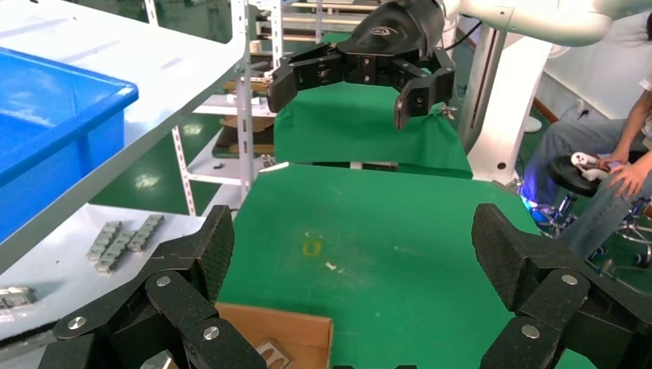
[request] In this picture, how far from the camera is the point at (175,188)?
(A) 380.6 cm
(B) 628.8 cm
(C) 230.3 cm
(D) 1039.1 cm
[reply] C
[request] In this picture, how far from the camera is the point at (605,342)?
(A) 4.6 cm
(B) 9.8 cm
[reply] B
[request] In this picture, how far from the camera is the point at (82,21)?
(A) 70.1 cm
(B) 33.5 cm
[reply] A
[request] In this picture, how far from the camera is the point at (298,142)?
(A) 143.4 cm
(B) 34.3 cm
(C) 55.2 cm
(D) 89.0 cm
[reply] A
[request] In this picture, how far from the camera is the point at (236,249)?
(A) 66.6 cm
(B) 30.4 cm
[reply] A
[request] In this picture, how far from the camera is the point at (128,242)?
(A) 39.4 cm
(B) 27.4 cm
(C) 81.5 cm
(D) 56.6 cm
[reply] C
